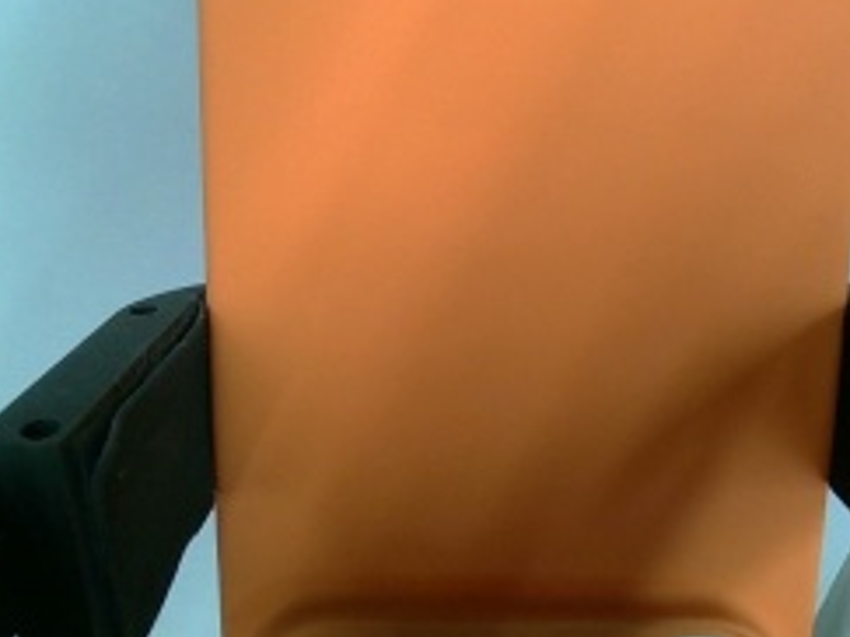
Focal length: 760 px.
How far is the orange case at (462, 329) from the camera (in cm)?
8.2
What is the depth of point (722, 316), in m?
0.082
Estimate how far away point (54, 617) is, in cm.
6.5
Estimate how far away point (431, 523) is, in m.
0.084
